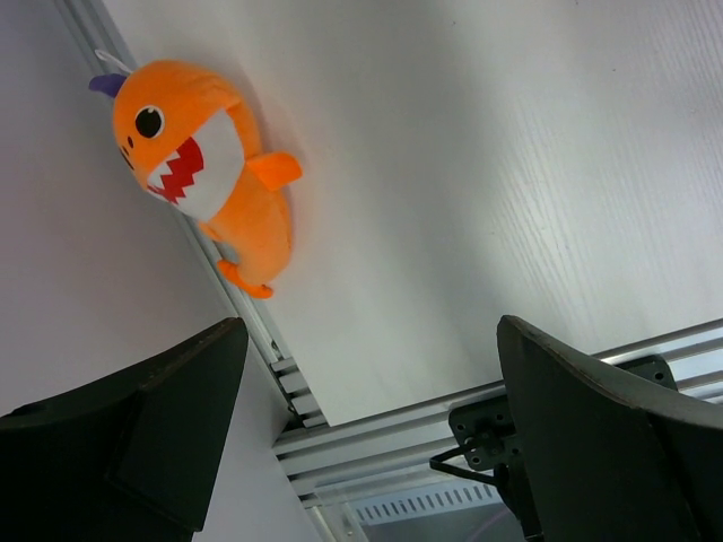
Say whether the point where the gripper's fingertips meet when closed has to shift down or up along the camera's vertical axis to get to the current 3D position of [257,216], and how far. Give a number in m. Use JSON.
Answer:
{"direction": "up", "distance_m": 0.064}

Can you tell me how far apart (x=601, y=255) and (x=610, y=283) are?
26 mm

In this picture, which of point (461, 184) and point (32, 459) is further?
point (461, 184)

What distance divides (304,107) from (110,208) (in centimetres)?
20.6

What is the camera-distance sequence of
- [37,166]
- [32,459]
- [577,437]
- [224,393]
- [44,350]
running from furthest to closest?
[37,166]
[44,350]
[224,393]
[577,437]
[32,459]

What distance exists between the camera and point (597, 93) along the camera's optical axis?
12.87 inches

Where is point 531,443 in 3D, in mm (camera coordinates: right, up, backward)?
(44, -46, -117)

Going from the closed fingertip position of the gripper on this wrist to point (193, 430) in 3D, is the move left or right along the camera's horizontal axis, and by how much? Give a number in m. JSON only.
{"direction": "left", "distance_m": 0.043}

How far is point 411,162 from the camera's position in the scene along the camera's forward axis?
37.4 centimetres

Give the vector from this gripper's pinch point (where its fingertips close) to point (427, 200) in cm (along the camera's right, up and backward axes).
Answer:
(5.1, 8.1, -23.2)

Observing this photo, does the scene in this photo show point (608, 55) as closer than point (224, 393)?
No

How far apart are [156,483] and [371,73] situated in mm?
343

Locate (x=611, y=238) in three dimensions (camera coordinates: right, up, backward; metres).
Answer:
(0.199, 0.027, -0.356)

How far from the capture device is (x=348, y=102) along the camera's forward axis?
1.215ft

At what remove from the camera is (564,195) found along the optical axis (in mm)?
354

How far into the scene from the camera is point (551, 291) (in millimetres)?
381

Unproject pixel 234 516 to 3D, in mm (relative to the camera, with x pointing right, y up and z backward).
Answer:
(-130, -239, -427)

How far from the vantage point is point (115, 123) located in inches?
12.66

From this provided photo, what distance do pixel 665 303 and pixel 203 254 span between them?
1.458ft

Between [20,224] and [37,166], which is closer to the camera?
[20,224]

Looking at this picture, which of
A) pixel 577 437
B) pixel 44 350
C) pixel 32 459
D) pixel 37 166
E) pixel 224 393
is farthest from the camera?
pixel 37 166

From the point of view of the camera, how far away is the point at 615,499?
76 mm

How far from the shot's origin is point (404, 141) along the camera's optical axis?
1.213ft

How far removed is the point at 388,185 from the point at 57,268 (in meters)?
0.277

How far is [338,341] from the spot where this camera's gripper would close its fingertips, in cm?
30.1

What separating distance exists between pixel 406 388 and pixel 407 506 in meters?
0.148

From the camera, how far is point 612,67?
31.9cm
